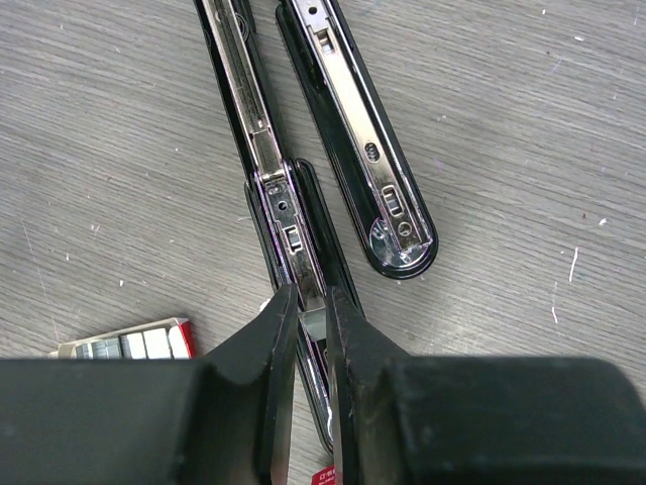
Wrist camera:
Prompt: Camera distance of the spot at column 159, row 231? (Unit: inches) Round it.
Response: 8in

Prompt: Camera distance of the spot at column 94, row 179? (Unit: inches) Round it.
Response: 9in

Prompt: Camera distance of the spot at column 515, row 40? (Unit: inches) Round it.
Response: 8in

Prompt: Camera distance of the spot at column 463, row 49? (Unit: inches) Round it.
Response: 8in

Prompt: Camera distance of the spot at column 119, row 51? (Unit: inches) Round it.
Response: 8in

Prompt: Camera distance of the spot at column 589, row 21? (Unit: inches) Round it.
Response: 8in

